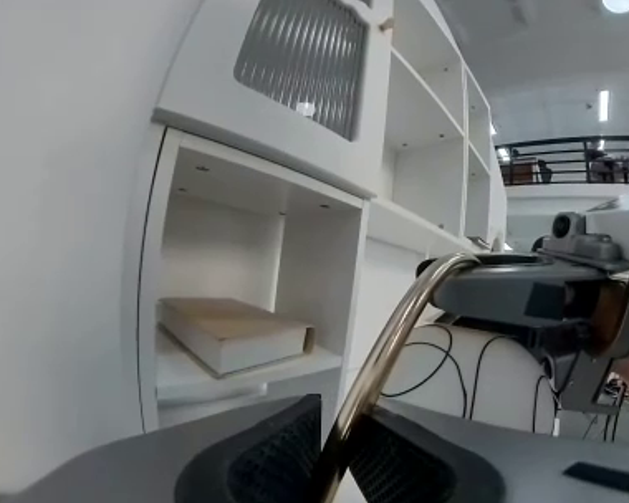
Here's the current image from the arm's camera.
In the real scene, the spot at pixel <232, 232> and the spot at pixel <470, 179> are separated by 34.0 in, point to point.
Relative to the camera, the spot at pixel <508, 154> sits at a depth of 144.4 in.
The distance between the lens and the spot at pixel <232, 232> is 19.0 in.
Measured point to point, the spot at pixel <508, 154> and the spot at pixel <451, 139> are 179.5 in apart.
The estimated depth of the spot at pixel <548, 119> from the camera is 146.3 in.
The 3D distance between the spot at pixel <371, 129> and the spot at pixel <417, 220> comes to 8.2 in.
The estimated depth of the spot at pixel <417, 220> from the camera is 18.6 in.
